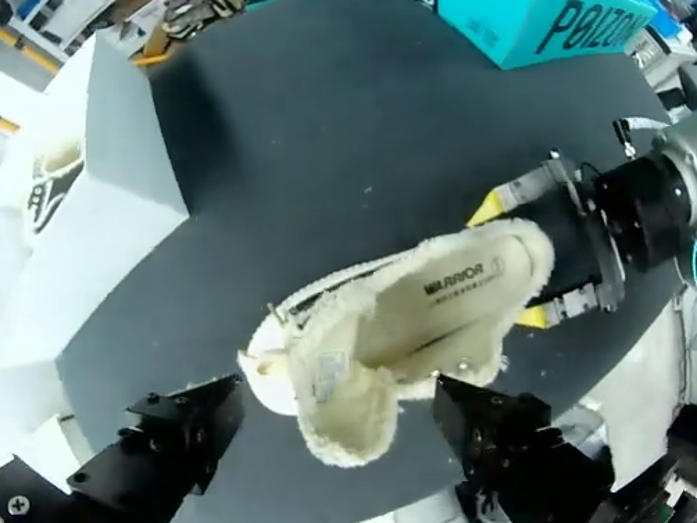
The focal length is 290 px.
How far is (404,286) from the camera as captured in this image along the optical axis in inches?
9.08

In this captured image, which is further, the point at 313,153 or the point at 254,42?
the point at 254,42

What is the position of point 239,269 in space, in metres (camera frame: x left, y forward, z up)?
(0.102, 0.262, -0.007)

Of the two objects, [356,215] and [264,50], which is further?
[264,50]

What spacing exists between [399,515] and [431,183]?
1.030m

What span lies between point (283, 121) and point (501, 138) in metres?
0.225

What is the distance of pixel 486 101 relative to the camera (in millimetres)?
259

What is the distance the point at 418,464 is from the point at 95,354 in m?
0.418

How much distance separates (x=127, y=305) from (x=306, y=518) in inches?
12.60

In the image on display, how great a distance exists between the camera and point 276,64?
0.940 feet

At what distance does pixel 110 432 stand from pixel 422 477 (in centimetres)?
41.4

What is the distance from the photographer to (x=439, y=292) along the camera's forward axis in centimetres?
22.9

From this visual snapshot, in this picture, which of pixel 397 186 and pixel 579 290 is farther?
pixel 397 186

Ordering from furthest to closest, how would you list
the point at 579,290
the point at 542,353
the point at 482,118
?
the point at 482,118 → the point at 542,353 → the point at 579,290

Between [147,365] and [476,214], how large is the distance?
369mm

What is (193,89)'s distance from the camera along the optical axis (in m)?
0.295

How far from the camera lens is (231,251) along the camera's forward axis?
26.5cm

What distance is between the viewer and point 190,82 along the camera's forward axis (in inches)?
11.72

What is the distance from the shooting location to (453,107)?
261mm

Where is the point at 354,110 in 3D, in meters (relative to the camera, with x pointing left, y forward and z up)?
(-0.008, 0.270, 0.154)

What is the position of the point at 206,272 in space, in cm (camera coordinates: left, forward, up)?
(13.9, 26.5, -1.0)

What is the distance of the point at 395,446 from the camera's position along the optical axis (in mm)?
232

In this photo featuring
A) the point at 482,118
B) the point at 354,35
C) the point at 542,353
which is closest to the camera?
the point at 542,353
